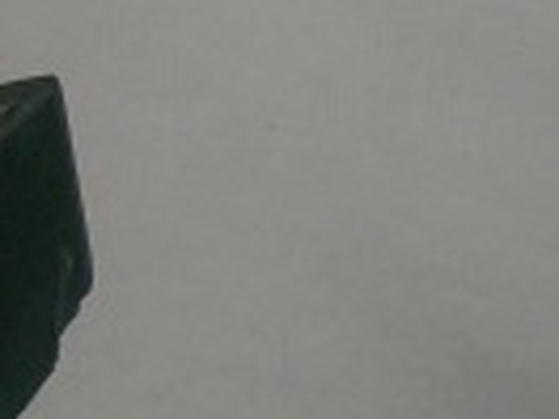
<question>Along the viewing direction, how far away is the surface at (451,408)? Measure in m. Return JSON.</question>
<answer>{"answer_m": 0.151}</answer>
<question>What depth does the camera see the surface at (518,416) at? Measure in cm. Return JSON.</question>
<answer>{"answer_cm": 14.7}</answer>
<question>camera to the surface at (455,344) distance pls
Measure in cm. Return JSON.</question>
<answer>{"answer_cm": 15.7}</answer>
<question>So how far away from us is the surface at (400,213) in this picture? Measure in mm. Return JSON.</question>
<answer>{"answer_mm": 176}</answer>
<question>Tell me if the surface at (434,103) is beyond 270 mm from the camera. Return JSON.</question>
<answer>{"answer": false}</answer>
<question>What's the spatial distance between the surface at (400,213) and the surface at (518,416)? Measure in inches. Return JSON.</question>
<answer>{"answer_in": 1.8}</answer>
